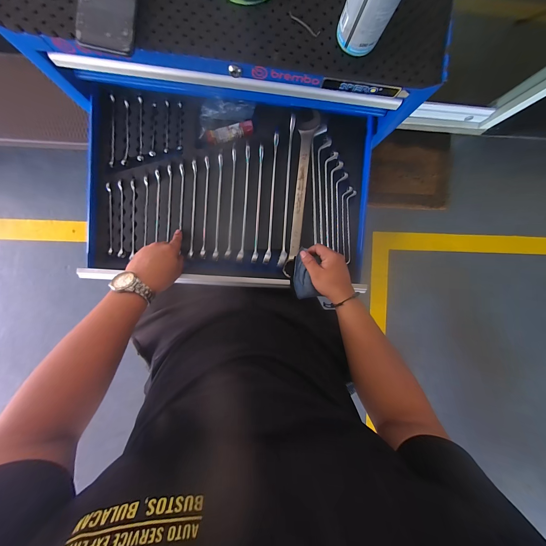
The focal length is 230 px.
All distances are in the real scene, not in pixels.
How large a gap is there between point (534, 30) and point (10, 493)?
2362 mm

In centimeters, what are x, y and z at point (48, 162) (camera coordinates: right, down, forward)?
(-110.1, -54.0, 113.7)

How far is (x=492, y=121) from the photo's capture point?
1.268 m

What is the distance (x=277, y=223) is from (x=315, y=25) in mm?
316

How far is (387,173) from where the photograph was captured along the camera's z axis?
1.284m

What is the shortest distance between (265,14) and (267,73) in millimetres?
68

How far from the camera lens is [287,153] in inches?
19.95

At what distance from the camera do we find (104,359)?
1.147 feet

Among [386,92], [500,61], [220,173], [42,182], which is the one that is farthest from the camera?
[500,61]

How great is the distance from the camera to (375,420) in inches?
15.54

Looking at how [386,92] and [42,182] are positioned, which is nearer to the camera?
[386,92]

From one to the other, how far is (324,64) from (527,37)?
1791 millimetres

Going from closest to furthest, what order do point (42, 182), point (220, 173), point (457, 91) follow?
point (220, 173)
point (42, 182)
point (457, 91)

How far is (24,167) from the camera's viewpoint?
1157 mm

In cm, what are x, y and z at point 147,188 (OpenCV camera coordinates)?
(-26.6, -18.0, 49.3)

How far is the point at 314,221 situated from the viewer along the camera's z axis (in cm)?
52.5

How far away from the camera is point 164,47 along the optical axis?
1.110ft

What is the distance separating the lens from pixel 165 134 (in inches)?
19.46

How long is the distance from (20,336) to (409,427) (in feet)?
6.155

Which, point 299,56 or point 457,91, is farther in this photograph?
point 457,91

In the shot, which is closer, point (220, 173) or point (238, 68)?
point (238, 68)

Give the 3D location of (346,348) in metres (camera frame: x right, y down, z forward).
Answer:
(0.141, 0.146, 0.445)

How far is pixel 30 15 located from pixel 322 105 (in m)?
0.476
